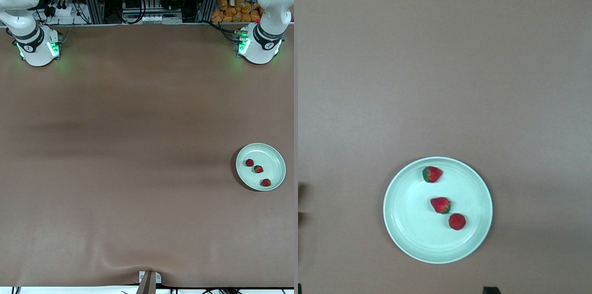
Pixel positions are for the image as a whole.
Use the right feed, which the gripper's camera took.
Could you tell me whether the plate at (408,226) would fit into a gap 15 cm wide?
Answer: no
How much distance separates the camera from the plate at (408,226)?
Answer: 0.589 m
